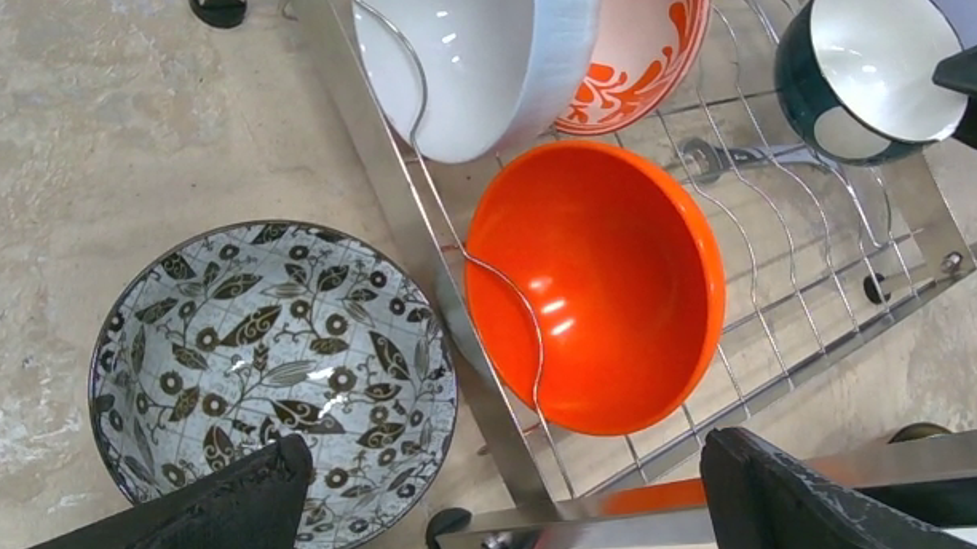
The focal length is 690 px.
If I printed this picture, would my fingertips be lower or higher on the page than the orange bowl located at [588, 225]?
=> lower
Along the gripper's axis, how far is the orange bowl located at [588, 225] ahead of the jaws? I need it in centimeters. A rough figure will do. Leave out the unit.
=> 13
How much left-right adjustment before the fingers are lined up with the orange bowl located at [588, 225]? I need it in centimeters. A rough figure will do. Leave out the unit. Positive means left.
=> -2
